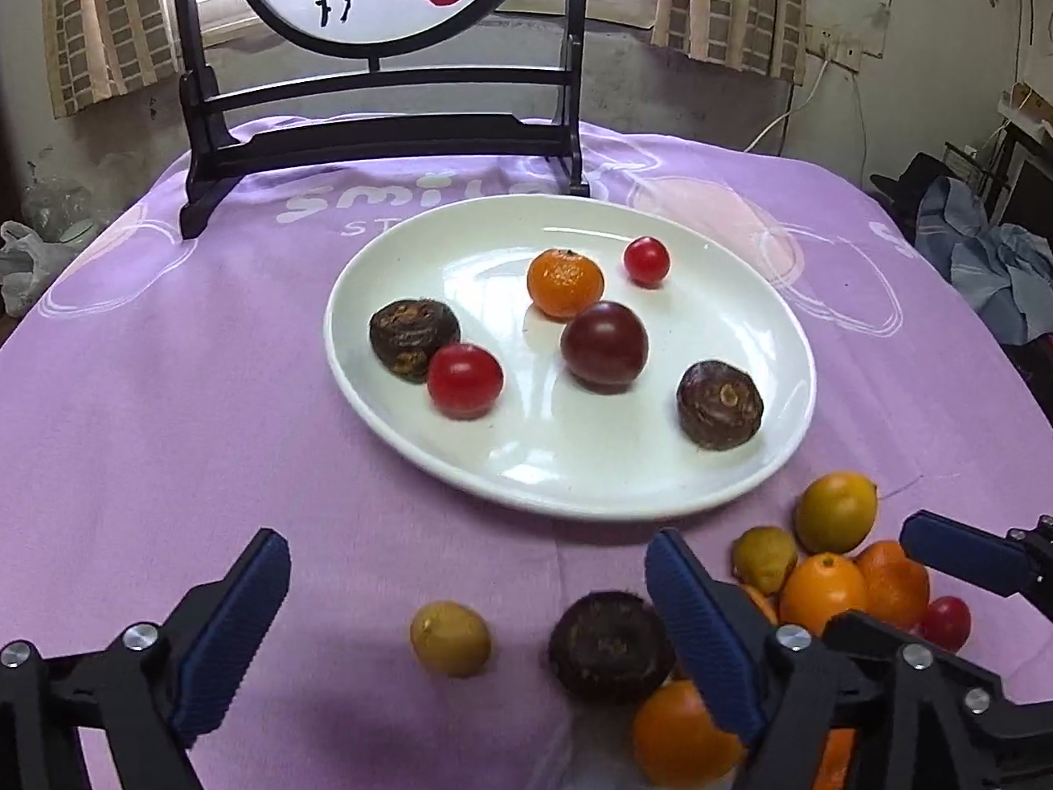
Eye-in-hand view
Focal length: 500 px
Suppose a tracker confused the two and placed the dark wrinkled fruit @ 608,645 at the small yellow fruit @ 450,637's location. In the image, is its error toward the left or right?
Answer:
left
Suppose someone stood far beyond both objects, looking straight back toward the camera. Which would be farther from them, the dark plum or the small yellow fruit @ 450,637?
Answer:
the small yellow fruit
Could the gripper sweep through the whole right half of the photo and hit the part of the white plate @ 780,326?
Answer:
yes
If you slide a card upward over the picture from the bottom, which of the small yellow fruit @ 450,637 or the dark plum disappears sooner?
Answer:
the small yellow fruit
